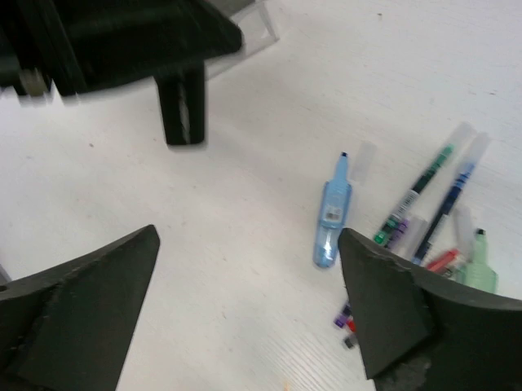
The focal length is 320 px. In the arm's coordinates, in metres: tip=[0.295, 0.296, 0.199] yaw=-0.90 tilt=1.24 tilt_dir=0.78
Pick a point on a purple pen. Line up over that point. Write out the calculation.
Purple pen: at (401, 230)
Where the gripper would land: (310, 275)
Error right in the picture ≈ 0.086 m
Error up in the picture ≈ 0.038 m
Picture right, in the arm's axes = (cos(yaw), sin(yaw)) = (cos(-0.90), sin(-0.90)) = (0.622, -0.783)
Picture up, in the arm's axes = (-sin(yaw), cos(yaw)) = (0.783, 0.622)
Move = error right × picture right + error up × picture up = 0.086 × (0.622, -0.783) + 0.038 × (0.783, 0.622) = (0.083, -0.044) m
Goal = tip + move = (0.295, 0.296) + (0.083, -0.044) = (0.378, 0.252) m
Length of the move = √(0.083² + (-0.044)²) = 0.094 m
Lined up to begin with (within 0.02 m)? 0.094 ≥ 0.02, so no
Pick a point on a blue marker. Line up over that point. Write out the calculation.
Blue marker: at (336, 191)
Where the gripper would land: (310, 275)
Error right in the picture ≈ 0.032 m
Error up in the picture ≈ 0.078 m
Picture right, in the arm's axes = (cos(yaw), sin(yaw)) = (cos(-0.90), sin(-0.90)) = (0.622, -0.783)
Picture up, in the arm's axes = (-sin(yaw), cos(yaw)) = (0.783, 0.622)
Move = error right × picture right + error up × picture up = 0.032 × (0.622, -0.783) + 0.078 × (0.783, 0.622) = (0.081, 0.023) m
Goal = tip + move = (0.295, 0.296) + (0.081, 0.023) = (0.376, 0.319) m
Length of the move = √(0.081² + 0.023²) = 0.084 m
Lined up to begin with (within 0.02 m)? 0.084 ≥ 0.02, so no
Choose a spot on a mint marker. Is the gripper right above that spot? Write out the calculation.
Mint marker: at (465, 130)
Where the gripper would land: (310, 275)
Error right in the picture ≈ 0.155 m
Error up in the picture ≈ 0.131 m
Picture right, in the arm's axes = (cos(yaw), sin(yaw)) = (cos(-0.90), sin(-0.90)) = (0.622, -0.783)
Picture up, in the arm's axes = (-sin(yaw), cos(yaw)) = (0.783, 0.622)
Move = error right × picture right + error up × picture up = 0.155 × (0.622, -0.783) + 0.131 × (0.783, 0.622) = (0.199, -0.040) m
Goal = tip + move = (0.295, 0.296) + (0.199, -0.040) = (0.494, 0.256) m
Length of the move = √(0.199² + (-0.040)²) = 0.203 m
Lined up (within 0.02 m)? 0.203 ≥ 0.02, so no
